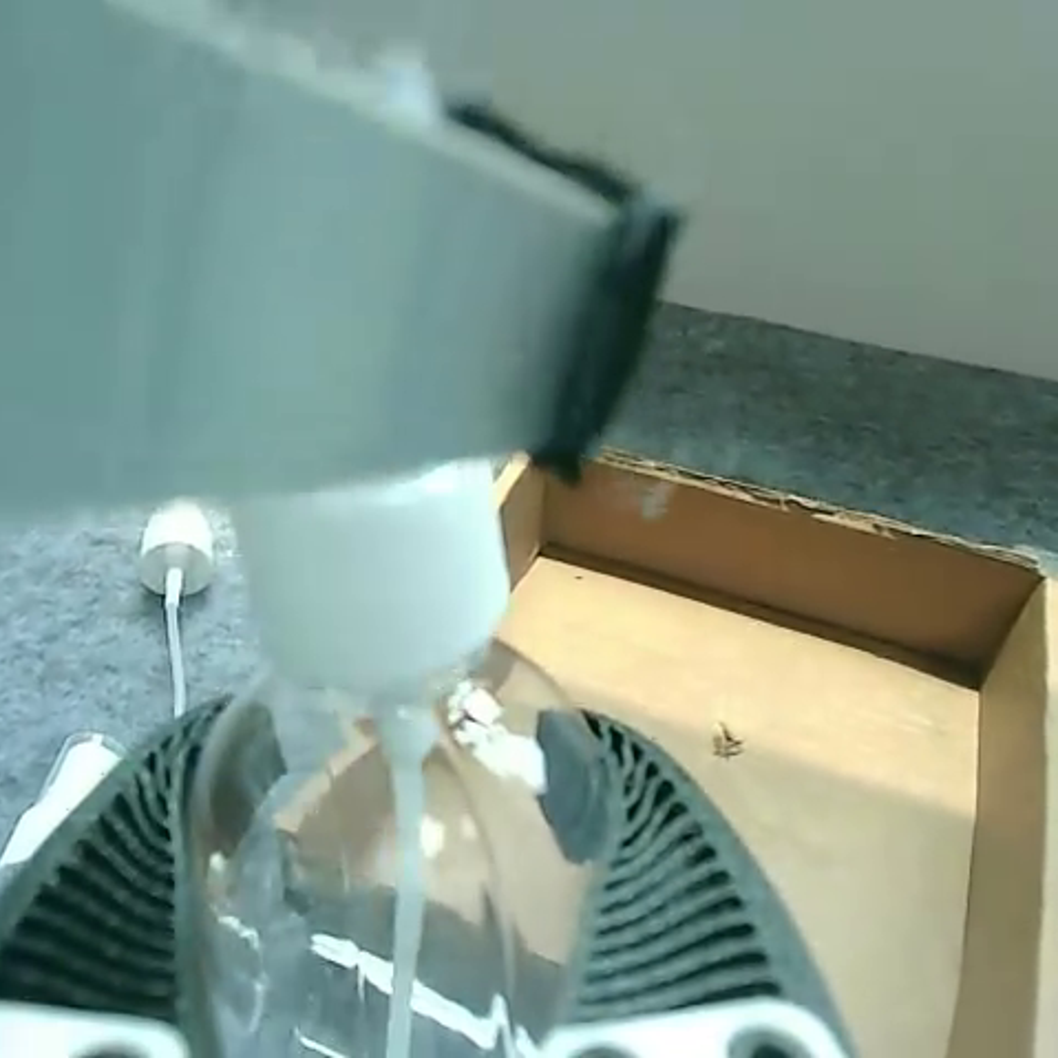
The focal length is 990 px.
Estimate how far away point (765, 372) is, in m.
0.417
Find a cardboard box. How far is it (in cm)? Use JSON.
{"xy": [880, 661], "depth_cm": 29.4}
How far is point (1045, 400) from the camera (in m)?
0.400
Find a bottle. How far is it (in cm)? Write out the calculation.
Location: (400, 798)
Endpoints: (199, 759), (597, 759)
Size in pixels = 597 - 199 = 398 px
Real size: about 3.9 cm
Depth = focal length * real size / size in pixels = 990 * 3.9 / 398 = 9.7 cm
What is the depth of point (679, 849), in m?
0.087
